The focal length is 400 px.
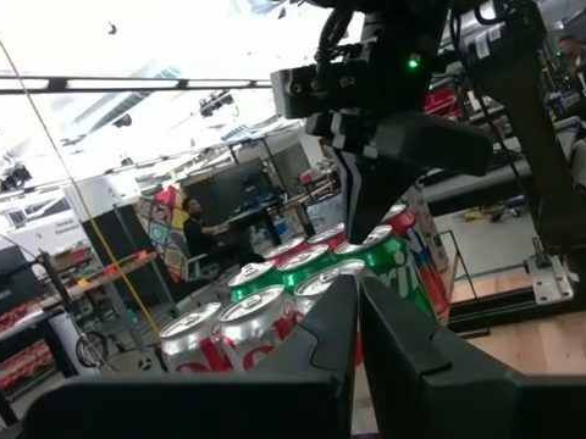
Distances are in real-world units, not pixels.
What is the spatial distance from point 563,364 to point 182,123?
16.530 ft

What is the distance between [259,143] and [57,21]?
2465 millimetres

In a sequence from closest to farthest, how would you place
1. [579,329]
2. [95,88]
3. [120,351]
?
[579,329] < [95,88] < [120,351]

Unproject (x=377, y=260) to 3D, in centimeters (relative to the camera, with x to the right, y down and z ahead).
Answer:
(6.8, 3.3, 31.1)

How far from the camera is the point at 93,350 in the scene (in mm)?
3029

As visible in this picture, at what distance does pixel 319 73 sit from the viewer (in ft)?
0.81

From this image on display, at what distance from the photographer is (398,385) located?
0.223 ft

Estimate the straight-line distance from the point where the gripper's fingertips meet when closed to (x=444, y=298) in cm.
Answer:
34.6

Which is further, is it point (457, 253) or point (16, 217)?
point (16, 217)

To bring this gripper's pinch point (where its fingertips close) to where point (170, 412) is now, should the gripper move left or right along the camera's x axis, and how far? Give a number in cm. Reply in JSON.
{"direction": "left", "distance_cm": 2.9}

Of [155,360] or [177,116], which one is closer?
[155,360]

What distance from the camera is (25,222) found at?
15.111 ft

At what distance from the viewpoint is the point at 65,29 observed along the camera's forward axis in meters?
3.15

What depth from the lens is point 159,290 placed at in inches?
169.52

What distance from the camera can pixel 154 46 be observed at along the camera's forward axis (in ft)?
11.81

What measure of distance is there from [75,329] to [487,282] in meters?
3.13

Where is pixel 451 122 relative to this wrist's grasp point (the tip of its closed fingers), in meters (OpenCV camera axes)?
(0.069, -0.073, 0.103)

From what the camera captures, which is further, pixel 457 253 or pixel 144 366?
pixel 144 366

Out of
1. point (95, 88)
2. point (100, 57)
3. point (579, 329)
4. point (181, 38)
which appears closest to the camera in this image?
point (579, 329)

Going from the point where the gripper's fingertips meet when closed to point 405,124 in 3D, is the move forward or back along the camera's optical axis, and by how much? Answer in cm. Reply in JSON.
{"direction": "forward", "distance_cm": 10.2}

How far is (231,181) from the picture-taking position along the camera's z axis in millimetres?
4153

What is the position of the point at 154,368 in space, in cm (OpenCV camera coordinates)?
(-123.0, 133.5, 359.6)

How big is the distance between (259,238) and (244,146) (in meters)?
1.30

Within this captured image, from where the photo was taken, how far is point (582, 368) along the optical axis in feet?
1.44

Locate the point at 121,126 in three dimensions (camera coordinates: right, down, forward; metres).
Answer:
(-2.011, -1.101, 4.804)

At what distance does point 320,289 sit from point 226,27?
13.514 feet

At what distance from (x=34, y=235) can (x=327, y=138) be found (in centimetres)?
517.0
